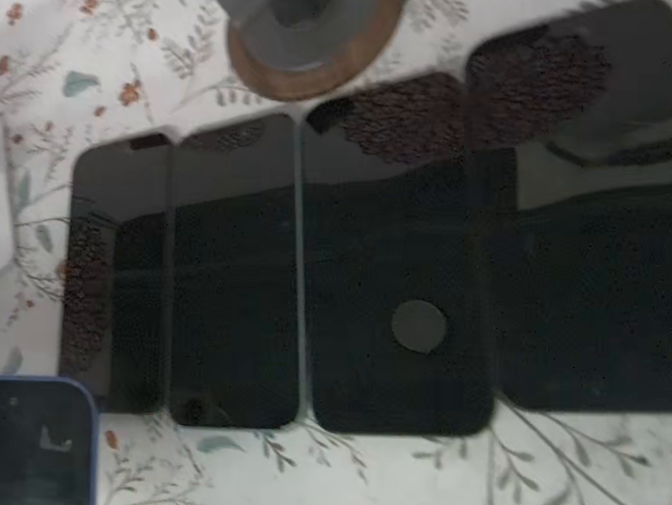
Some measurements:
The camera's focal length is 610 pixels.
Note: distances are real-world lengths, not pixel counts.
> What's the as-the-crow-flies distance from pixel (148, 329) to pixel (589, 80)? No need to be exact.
approx. 21 centimeters
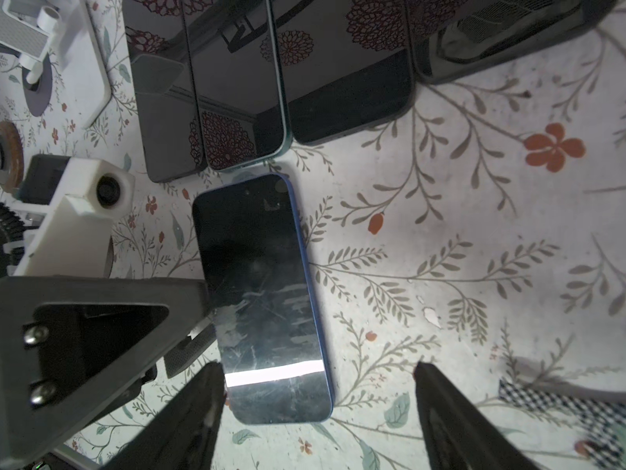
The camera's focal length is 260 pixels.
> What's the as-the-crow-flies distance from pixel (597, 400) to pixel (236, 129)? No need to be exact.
approx. 22 centimeters
